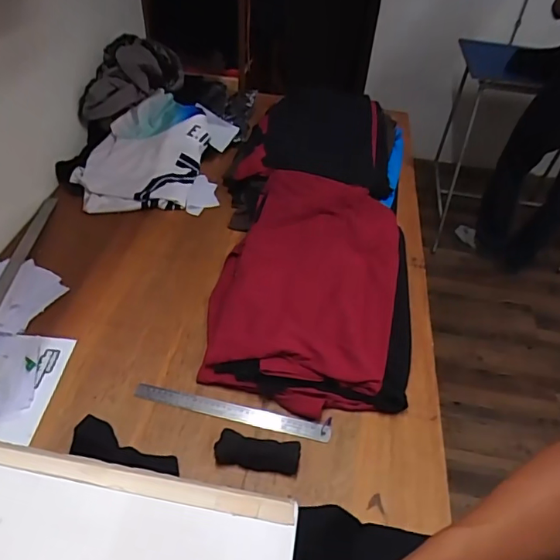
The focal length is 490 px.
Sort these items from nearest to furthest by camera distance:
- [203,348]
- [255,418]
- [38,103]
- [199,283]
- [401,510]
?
[401,510] → [255,418] → [203,348] → [199,283] → [38,103]

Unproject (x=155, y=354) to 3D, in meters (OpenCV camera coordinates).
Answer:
(-0.219, 0.132, 0.860)

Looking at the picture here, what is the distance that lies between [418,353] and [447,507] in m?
0.288

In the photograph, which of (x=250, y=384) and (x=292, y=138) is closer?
(x=250, y=384)

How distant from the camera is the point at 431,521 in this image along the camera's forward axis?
702mm

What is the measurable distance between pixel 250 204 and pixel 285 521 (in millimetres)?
751

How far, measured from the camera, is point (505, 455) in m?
1.631

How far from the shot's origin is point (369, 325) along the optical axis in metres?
0.908

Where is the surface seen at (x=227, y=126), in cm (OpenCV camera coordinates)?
(-14.7, -43.1, 136.8)

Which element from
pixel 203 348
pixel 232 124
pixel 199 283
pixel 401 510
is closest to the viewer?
pixel 401 510

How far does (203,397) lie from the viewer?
809mm

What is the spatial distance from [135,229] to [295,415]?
1.839 ft

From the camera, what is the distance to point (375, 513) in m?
0.703

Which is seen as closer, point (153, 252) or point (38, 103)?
point (153, 252)

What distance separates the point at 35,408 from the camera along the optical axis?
77.7 cm

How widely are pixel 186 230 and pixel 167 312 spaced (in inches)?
9.64

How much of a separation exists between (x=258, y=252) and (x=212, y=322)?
18.8cm

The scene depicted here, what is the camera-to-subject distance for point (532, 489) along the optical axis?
381mm

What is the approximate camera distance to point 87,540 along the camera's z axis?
0.491 m

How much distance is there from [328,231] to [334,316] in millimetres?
225

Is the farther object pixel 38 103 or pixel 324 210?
pixel 38 103

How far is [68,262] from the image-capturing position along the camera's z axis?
0.991 metres

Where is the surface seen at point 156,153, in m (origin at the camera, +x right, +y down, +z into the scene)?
(-0.314, -0.322, 1.241)
